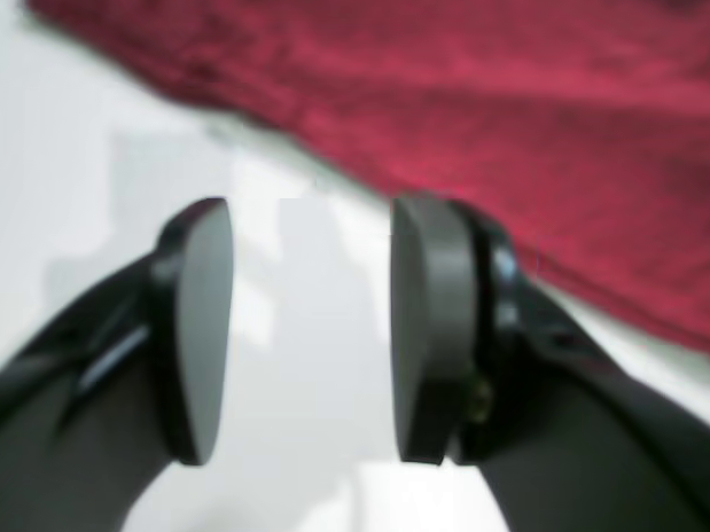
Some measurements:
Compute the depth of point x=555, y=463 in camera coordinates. 3.1 inches.
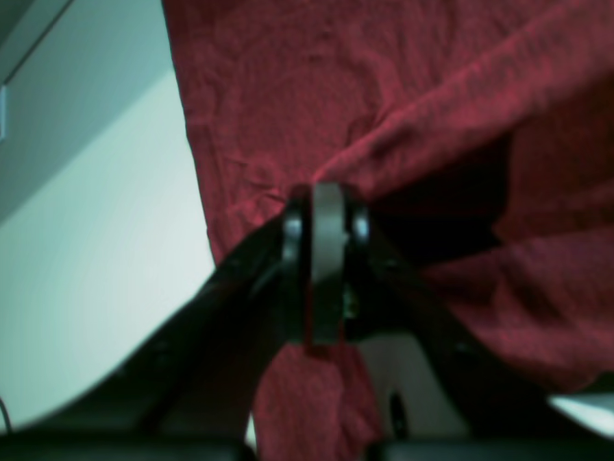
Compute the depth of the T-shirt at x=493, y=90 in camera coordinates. 5.4 inches.
